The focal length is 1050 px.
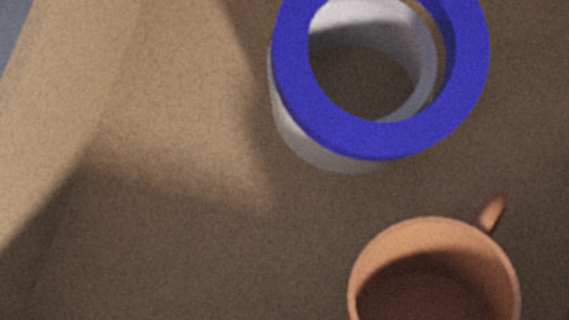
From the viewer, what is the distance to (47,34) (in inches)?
20.34

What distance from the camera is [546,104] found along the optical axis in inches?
23.97

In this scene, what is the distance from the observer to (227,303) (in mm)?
569

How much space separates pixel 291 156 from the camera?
1.977 ft

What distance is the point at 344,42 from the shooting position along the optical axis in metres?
0.628

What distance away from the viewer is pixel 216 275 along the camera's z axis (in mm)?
575

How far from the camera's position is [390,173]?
0.595 metres
